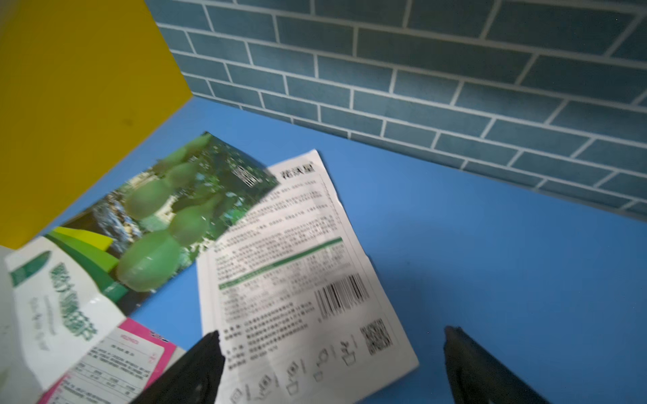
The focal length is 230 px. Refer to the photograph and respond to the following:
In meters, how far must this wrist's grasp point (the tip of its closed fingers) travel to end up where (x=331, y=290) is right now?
0.06

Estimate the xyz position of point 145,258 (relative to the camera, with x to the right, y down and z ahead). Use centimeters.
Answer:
(-13.0, 3.3, 16.2)

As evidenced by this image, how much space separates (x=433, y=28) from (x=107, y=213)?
38.6 cm

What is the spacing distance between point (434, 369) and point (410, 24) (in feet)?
1.12

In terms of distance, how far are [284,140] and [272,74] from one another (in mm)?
243

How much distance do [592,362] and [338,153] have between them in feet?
0.71

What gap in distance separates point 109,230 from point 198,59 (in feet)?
1.28

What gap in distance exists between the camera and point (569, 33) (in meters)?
0.24

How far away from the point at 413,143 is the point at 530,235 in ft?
0.88

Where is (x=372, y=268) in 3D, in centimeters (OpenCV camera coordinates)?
(3.2, 3.9, 16.1)

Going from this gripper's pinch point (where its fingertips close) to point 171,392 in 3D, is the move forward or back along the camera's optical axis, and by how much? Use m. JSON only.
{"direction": "back", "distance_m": 0.024}

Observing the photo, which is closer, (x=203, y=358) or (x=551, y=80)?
(x=203, y=358)

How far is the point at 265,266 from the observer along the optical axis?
0.16 metres

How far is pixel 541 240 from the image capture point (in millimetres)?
173

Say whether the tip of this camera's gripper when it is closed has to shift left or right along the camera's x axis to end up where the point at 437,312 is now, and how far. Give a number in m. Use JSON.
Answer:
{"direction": "right", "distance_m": 0.071}

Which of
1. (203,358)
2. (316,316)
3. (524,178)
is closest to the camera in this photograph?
(203,358)

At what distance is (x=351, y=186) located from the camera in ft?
0.66

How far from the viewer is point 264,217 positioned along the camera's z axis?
7.14 inches

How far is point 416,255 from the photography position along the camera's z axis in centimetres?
16.8

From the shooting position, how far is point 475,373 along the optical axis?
0.07 m

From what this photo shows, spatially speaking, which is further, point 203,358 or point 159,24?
point 159,24

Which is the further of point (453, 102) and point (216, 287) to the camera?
point (453, 102)

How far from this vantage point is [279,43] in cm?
35.8

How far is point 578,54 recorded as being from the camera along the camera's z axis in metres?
0.25

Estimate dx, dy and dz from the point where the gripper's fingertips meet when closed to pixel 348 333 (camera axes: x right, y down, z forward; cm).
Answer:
(1.3, 2.1, 4.5)

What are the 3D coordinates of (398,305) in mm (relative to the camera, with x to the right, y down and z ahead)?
(47, 59, 149)

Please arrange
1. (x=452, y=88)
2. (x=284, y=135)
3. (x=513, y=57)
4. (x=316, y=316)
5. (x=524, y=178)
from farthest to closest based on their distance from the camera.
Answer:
(x=524, y=178) > (x=452, y=88) > (x=513, y=57) > (x=284, y=135) > (x=316, y=316)
